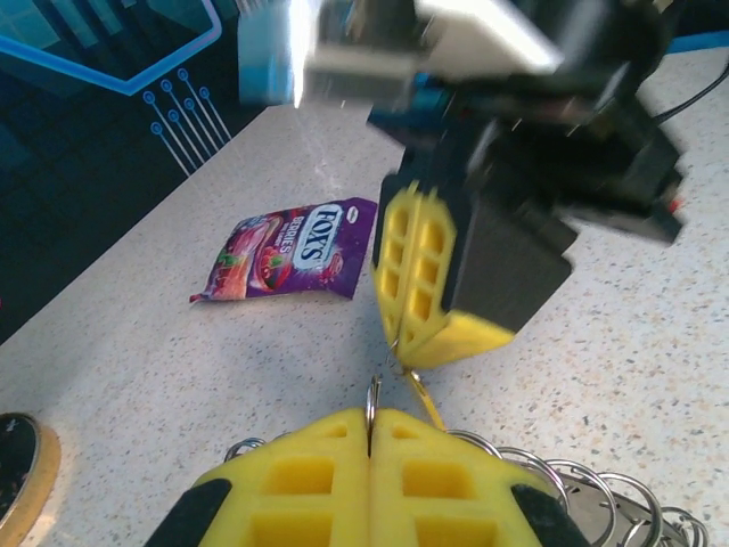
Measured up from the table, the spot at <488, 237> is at 17 centimeters.
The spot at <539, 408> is 0 centimeters above the table.
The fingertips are 17 centimeters off the table.
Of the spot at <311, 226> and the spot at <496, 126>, the spot at <311, 226> is lower.
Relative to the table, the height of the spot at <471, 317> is 14 centimeters.
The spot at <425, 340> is 14 centimeters above the table.
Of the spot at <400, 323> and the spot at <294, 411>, the spot at <294, 411> is lower.
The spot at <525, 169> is 17 centimeters above the table.
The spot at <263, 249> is 3 centimeters above the table.
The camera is 25 centimeters above the table.
